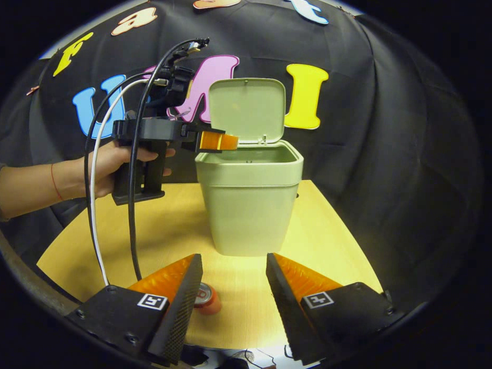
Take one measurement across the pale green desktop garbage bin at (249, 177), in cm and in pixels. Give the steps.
Physical size ~ 19.0 cm
Opposite edges: (196, 167), (302, 167)
Apparent size = 302 - 196 = 106 px
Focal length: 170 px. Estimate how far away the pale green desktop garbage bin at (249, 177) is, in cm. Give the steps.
Depth = focal length * physical size / apparent size = 170 * 19.0 / 106 = 30.5 cm
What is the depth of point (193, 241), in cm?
46.5
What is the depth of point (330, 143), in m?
0.621
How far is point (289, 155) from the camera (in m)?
0.375
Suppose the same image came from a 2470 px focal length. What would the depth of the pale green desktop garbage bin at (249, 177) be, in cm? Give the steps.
Depth = focal length * physical size / apparent size = 2470 * 19.0 / 106 = 442.7 cm
